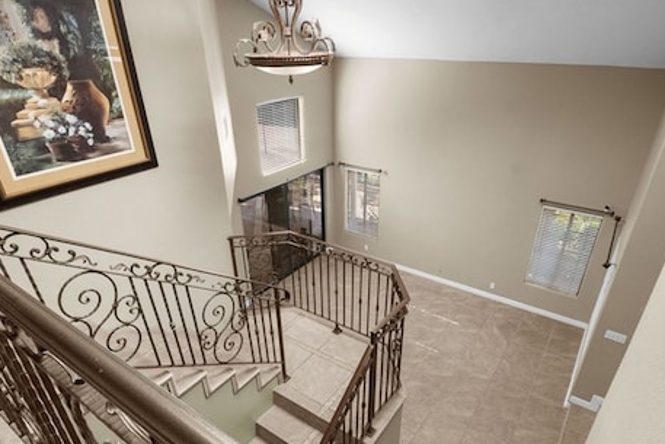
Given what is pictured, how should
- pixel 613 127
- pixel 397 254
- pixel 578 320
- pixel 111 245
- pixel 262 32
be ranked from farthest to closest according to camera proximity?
pixel 397 254 > pixel 578 320 > pixel 613 127 > pixel 111 245 > pixel 262 32

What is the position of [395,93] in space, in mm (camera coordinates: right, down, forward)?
(1085, -2197, 6890)

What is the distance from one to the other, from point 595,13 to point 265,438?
5292 millimetres

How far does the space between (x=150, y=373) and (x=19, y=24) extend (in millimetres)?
2444

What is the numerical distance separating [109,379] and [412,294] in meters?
6.93

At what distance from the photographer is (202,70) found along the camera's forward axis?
384 cm

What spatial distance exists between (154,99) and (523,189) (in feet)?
17.4

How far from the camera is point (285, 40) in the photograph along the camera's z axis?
105 inches

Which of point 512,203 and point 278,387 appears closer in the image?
point 278,387

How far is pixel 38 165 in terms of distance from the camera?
112 inches

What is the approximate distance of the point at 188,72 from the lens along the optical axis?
3706mm

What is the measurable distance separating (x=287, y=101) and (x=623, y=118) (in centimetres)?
495

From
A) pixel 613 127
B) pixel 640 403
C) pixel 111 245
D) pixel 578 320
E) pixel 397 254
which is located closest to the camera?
pixel 640 403

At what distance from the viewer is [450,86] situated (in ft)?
20.8

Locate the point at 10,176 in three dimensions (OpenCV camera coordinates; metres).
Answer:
(-2.19, -0.30, 2.72)

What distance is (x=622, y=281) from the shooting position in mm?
4016

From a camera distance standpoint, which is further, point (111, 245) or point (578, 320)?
point (578, 320)

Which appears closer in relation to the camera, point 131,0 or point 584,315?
point 131,0

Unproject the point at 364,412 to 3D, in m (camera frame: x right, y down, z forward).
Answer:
(0.24, 1.41, 2.86)

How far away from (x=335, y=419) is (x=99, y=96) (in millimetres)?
2915

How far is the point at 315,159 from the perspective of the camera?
766 cm

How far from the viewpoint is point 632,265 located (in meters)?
3.89

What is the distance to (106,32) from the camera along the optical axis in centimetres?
306
